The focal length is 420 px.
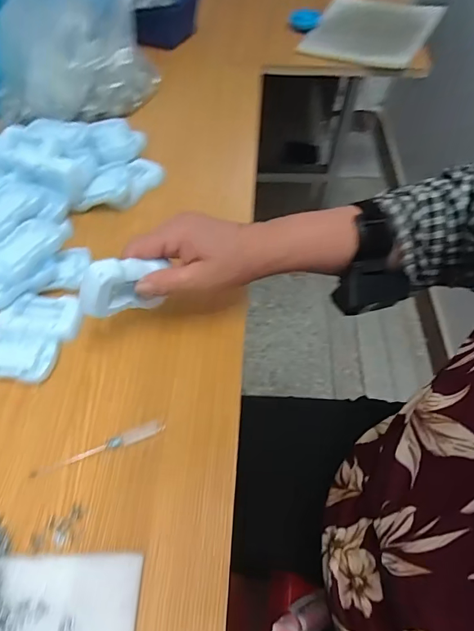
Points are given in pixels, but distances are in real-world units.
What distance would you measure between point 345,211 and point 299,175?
1.235 meters

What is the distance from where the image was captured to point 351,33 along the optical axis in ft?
2.935

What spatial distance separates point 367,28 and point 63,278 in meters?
0.790

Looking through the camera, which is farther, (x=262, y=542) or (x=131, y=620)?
(x=262, y=542)

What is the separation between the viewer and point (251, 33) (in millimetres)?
1212

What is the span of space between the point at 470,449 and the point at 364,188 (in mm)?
1989

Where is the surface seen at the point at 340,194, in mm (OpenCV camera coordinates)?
(451, -512, 2040)

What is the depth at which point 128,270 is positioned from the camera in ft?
1.186

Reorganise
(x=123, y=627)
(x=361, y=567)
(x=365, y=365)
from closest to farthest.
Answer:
(x=123, y=627), (x=361, y=567), (x=365, y=365)

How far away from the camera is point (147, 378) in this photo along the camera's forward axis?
38.3 cm

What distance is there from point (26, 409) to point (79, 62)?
0.551m

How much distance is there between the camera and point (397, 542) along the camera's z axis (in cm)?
27.8

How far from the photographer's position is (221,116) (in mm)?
1343

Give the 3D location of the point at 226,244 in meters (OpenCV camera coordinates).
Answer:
(-0.012, -0.057, 0.382)

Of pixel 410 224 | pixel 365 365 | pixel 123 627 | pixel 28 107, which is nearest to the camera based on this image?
pixel 123 627

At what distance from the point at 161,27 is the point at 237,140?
0.580 m

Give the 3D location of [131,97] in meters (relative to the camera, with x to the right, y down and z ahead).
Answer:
(-0.177, -0.343, 0.730)

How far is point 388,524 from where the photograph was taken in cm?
29.6

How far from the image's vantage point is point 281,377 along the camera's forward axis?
1.325 meters

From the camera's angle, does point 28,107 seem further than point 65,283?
Yes

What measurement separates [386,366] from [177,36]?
103.2cm

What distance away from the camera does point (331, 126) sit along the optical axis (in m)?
2.240

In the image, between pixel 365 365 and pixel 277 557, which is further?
pixel 365 365
